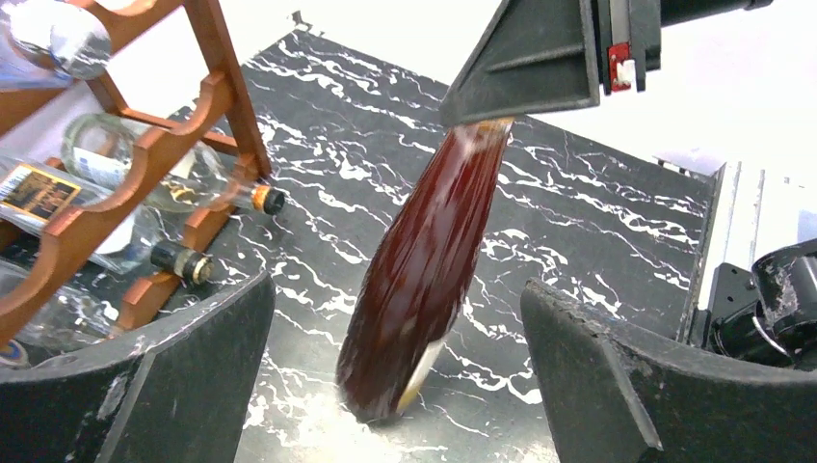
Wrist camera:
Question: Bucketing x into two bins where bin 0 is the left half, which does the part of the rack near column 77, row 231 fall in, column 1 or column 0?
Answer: column 0

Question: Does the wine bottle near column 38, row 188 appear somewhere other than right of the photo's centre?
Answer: yes

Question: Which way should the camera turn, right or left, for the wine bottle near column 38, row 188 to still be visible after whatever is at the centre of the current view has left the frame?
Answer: left

